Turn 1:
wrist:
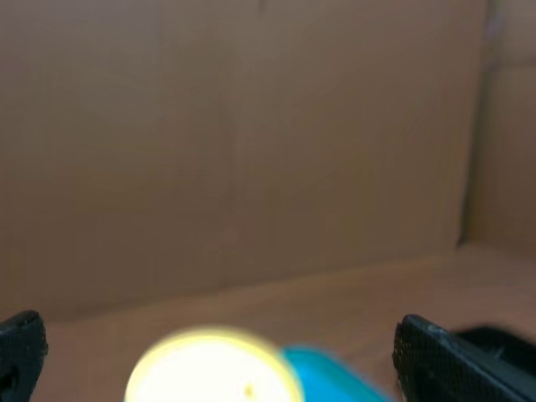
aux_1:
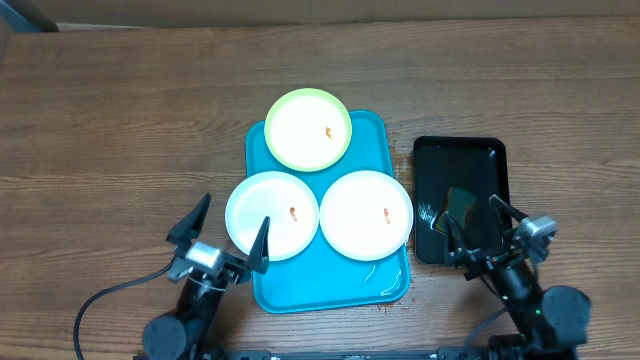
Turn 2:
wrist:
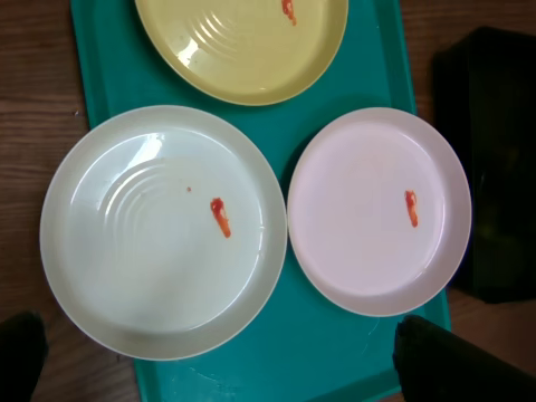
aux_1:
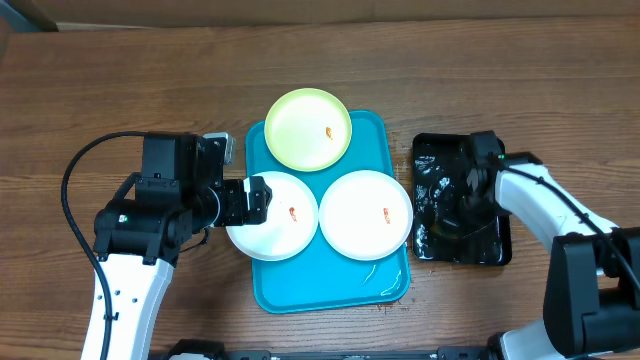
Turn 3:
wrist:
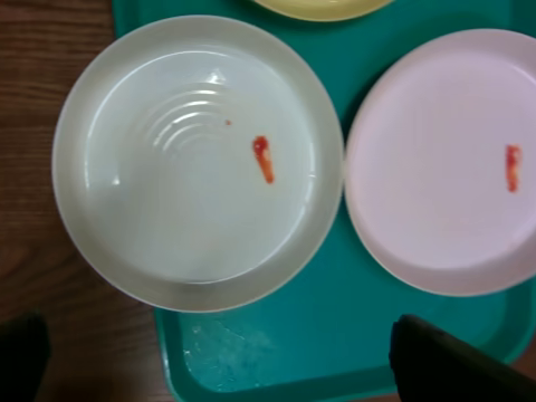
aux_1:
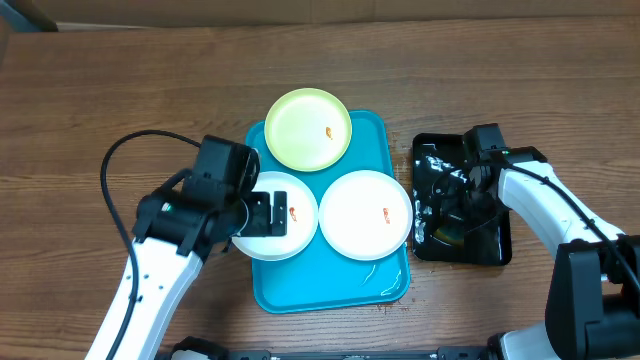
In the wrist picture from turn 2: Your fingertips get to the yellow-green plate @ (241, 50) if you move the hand 19 millimeters to the right, 52 millimeters up and 263 millimeters forward.
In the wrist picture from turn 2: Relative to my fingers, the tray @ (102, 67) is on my left.
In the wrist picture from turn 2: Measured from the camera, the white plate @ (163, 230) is 283 millimeters away.
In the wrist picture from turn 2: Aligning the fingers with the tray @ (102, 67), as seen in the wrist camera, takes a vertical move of 42 millimeters up.
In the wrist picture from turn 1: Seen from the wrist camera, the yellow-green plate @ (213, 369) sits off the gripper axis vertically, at 297 millimeters down.
